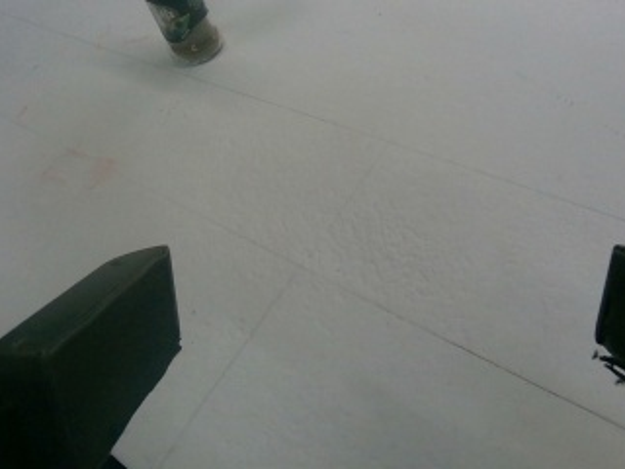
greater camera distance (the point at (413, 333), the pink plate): No pink plate in this image
the point at (522, 309) observed depth: 17.9 cm
